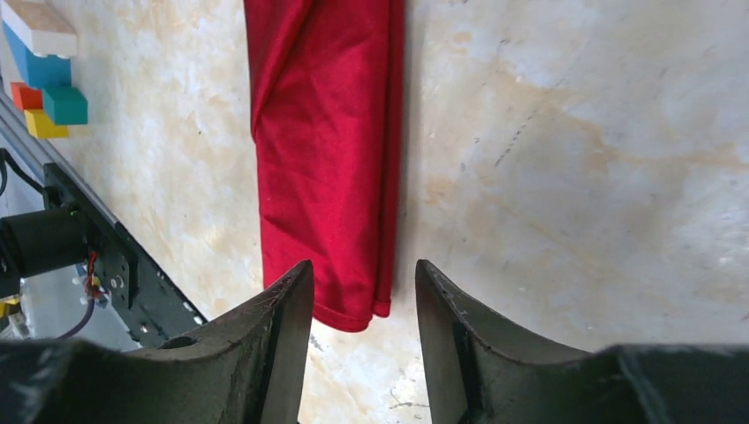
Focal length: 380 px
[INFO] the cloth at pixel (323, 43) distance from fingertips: 9.3 cm.
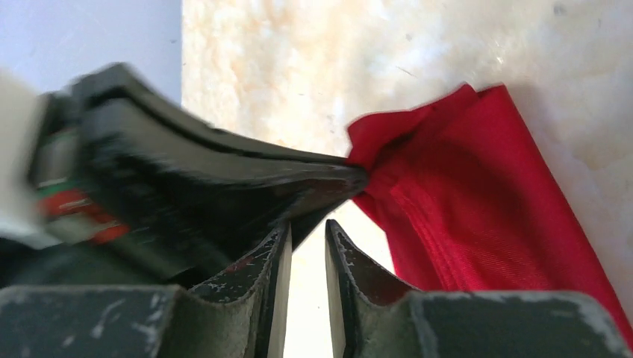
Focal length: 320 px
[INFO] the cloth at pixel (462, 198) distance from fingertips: 6.9 cm.
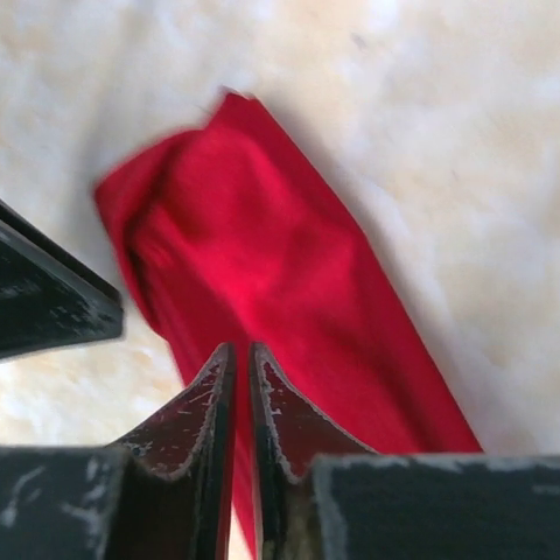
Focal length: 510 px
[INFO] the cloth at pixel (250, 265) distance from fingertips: 4.1 cm.
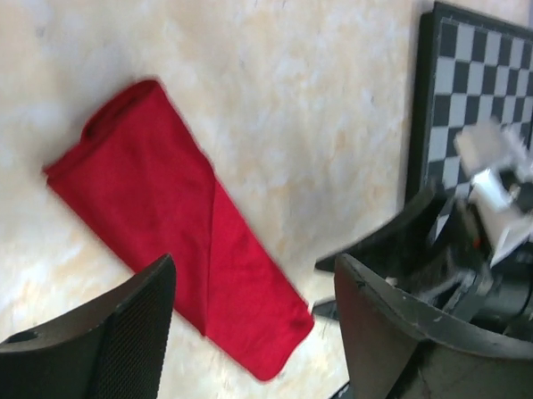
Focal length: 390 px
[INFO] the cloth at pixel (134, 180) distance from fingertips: 11.2 cm.
